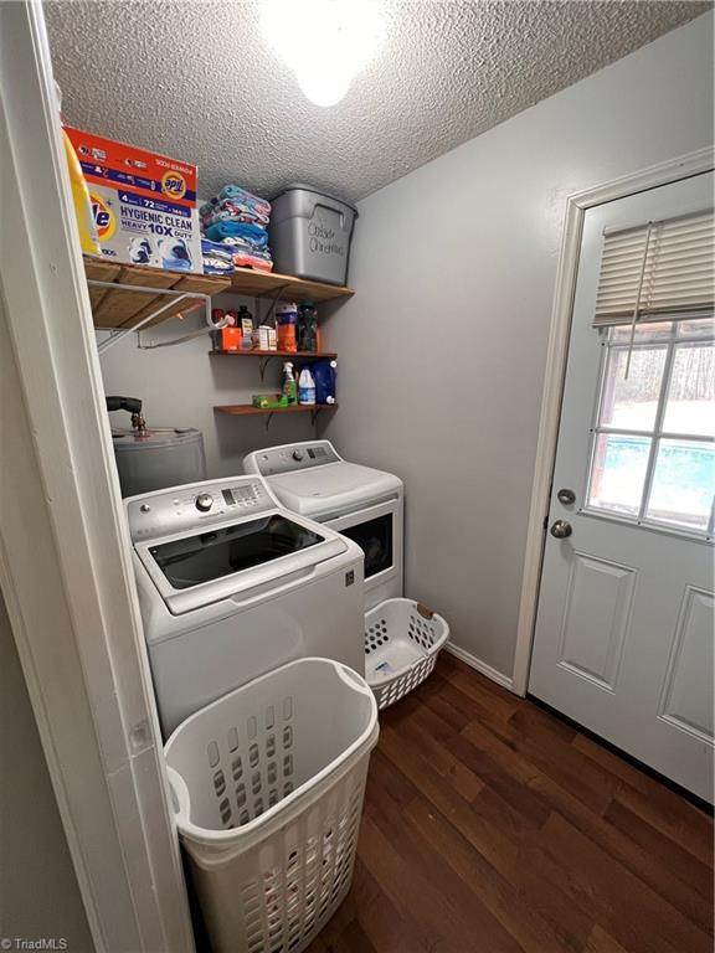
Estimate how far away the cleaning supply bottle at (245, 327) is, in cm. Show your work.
Edges: (243, 305), (247, 349)
True size ≈ 23.6 cm
Size in pixels = √((247 - 243)² + (349 - 305)²) = 44 px
Focal length ≈ 380 px
Distance = focal length · true size / size in pixels = 380 · 23.6 / 44 = 203.8 cm
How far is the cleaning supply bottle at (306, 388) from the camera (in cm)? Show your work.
Edges: (305, 367), (306, 405)
True size ≈ 23.6 cm
Size in pixels = √((306 - 305)² + (405 - 367)²) = 38 px
Distance = focal length · true size / size in pixels = 380 · 23.6 / 38 = 236.0 cm
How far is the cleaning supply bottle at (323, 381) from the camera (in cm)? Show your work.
Edges: (323, 358), (325, 404)
True size ≈ 28.7 cm
Size in pixels = √((325 - 323)² + (404 - 358)²) = 46 px
Distance = focal length · true size / size in pixels = 380 · 28.7 / 46 = 237.1 cm
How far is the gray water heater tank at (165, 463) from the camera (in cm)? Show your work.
Edges: (116, 463), (205, 463)
True size ≈ 37.0 cm
Size in pixels = 205 - 116 = 89 px
Distance = focal length · true size / size in pixels = 380 · 37.0 / 89 = 158.0 cm
